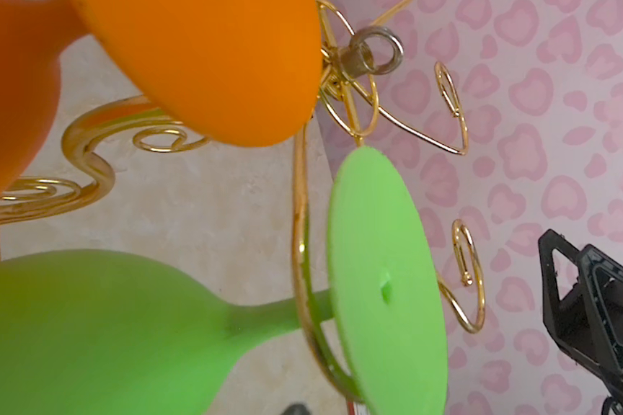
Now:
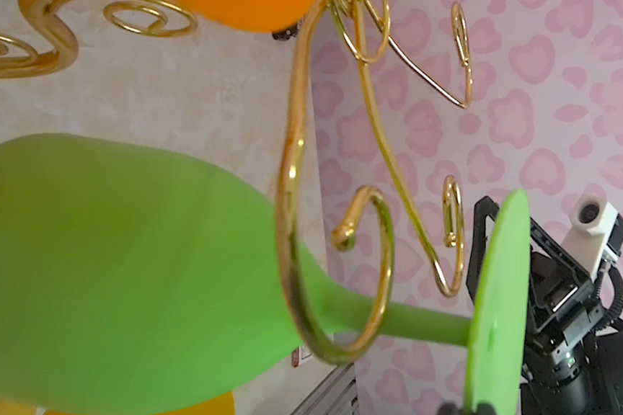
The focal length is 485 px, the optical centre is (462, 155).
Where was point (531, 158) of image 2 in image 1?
[549, 188]
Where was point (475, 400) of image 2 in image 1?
moved
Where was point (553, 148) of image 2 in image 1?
[569, 173]
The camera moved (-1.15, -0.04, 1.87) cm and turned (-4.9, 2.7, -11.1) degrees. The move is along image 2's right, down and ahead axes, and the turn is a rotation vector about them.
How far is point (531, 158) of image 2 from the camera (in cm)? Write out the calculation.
Same point in image 1: (549, 188)
Lens distortion: small
Without the rotation = (549, 188) rotated by (4.9, -2.7, 11.1) degrees = (522, 160)
Parallax in x = 522 - 531 = -9 px, too small to triangulate
Estimated depth ~ 77.6 cm
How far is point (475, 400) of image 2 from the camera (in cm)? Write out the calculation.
Same point in image 1: it moved, so can't triangulate
Estimated depth ~ 9.2 cm
